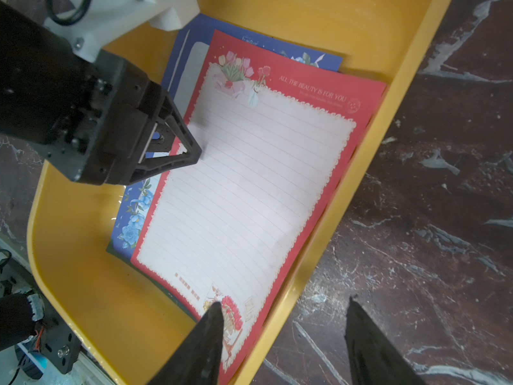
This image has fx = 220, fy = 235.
side offset from the fingertips to the storage box at <129, 324>: left 146 mm
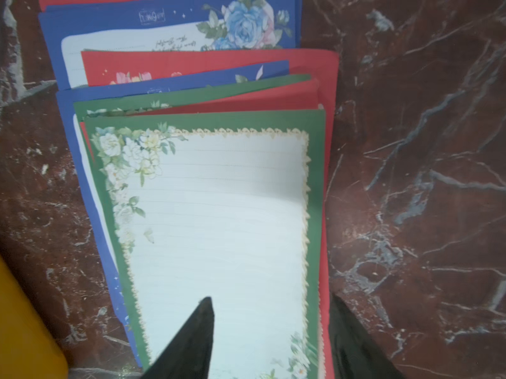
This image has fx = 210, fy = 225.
side offset from the fingertips to the red sheet at <316, 62>: right 26 mm
